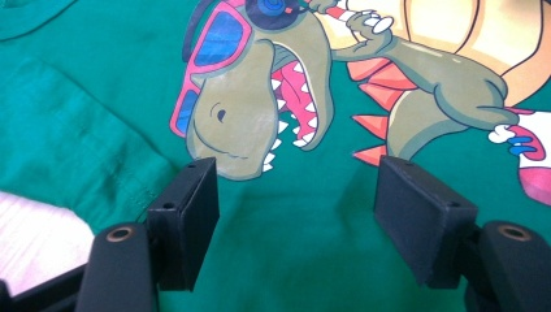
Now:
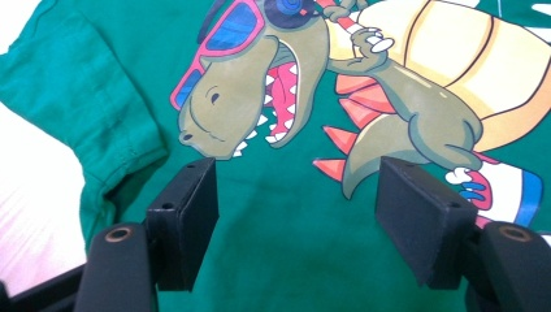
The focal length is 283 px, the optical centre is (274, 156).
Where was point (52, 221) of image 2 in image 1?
[34, 245]
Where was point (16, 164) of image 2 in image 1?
out of view
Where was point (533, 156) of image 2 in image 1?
out of view
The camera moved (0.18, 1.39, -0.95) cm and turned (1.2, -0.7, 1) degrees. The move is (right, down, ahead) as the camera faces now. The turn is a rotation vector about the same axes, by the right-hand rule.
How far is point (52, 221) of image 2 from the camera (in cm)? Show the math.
Match in image 1: (34, 245)
Lens distortion: small
With the camera's turn undone = (34, 245) rotated by (-1.2, 0.7, -1) degrees = (40, 255)
Disparity in y = 255 - 221 = 34 px
Pixels from centre = 255 - 156 = 99 px
Depth = (focal length × move down - pixels from centre × move ahead) / disparity = (283 × 1.39 - 99 × (-0.95)) / 34 = (393.37 - (-94.05)) / 34 = 487.42 / 34 = 14.3 cm
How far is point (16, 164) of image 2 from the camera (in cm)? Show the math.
Match in image 1: out of view, so can't triangulate
Estimated depth ≈ 16.5 cm
